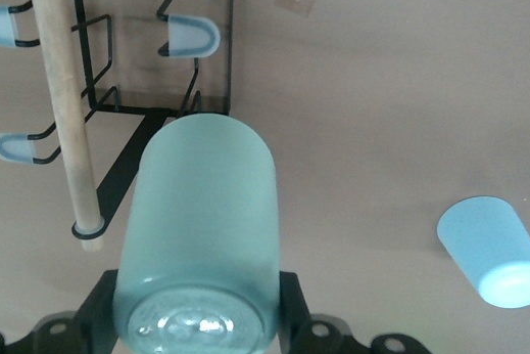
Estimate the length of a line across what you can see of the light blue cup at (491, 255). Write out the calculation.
Physical size ≈ 6.8 cm
Endpoints: (464, 274), (527, 232)
Apparent size = √((527 - 464)² + (274 - 232)²) = 76 px
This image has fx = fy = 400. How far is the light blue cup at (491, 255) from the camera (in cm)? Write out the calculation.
Distance = focal length × physical size / apparent size = 400 × 6.8 / 76 = 35.8 cm
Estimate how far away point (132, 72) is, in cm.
36.1
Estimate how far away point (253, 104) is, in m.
0.366
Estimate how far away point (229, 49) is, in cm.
34.2
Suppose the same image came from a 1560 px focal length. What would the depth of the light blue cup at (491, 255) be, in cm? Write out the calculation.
Distance = focal length × physical size / apparent size = 1560 × 6.8 / 76 = 139.6 cm
